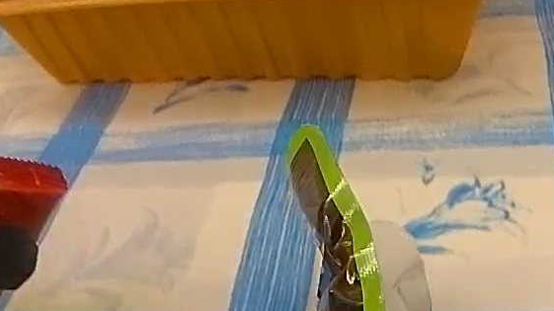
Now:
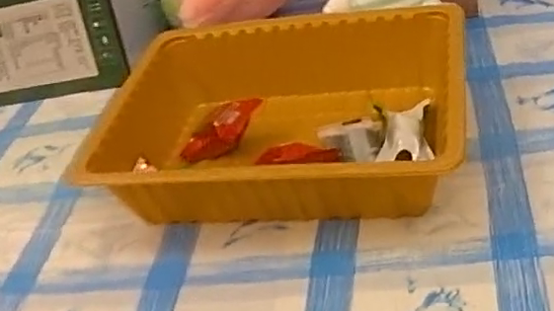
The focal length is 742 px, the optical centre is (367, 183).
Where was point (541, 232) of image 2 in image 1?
out of view
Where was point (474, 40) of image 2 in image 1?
out of view
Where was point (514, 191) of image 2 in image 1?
out of view
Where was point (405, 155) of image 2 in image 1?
out of view
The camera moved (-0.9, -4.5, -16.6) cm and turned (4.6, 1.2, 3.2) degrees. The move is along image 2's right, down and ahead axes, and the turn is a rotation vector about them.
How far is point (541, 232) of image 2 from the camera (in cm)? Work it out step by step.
Match in image 1: out of view, so can't triangulate
Depth by eye ≈ 46.9 cm
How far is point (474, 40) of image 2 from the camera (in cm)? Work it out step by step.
Match in image 1: out of view, so can't triangulate
Depth by eye ≈ 69.9 cm
